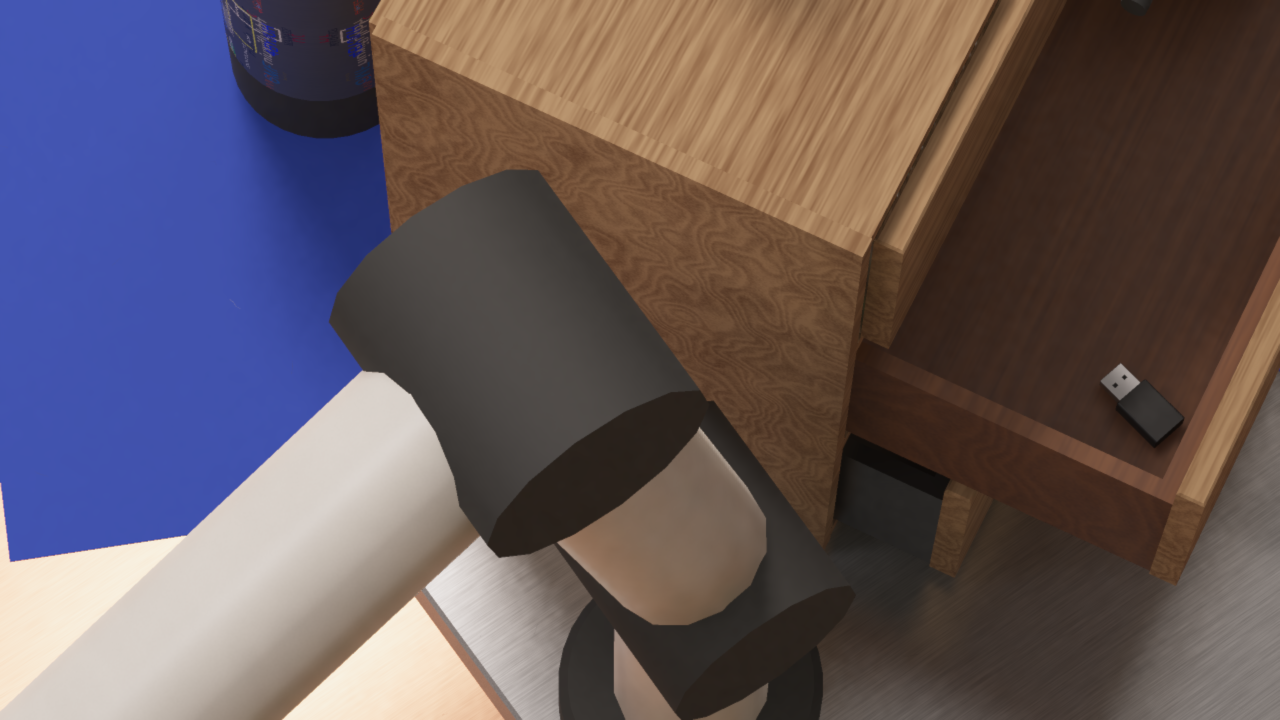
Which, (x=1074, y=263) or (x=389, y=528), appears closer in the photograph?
(x=389, y=528)

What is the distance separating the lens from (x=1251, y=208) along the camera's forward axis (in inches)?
75.26

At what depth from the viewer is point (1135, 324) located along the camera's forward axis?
6.206 feet

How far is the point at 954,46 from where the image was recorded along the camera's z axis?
5.592 feet

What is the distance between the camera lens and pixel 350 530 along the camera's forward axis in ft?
4.740

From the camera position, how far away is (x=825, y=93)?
169.7 centimetres

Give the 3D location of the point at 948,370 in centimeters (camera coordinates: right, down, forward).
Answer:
(12.8, 0.4, 188.3)

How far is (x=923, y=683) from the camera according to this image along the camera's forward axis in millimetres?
1958

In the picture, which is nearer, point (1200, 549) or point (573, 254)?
point (573, 254)

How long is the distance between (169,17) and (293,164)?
9.4cm

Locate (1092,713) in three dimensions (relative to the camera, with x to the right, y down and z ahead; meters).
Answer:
(0.194, 0.152, 1.953)

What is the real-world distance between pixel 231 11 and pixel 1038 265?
0.367 m

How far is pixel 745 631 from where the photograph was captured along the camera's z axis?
172.5cm

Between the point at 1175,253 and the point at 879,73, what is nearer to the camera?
the point at 879,73

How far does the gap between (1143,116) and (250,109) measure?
0.409 metres

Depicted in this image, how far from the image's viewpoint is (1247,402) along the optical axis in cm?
177.8

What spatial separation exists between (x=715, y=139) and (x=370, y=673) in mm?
1003
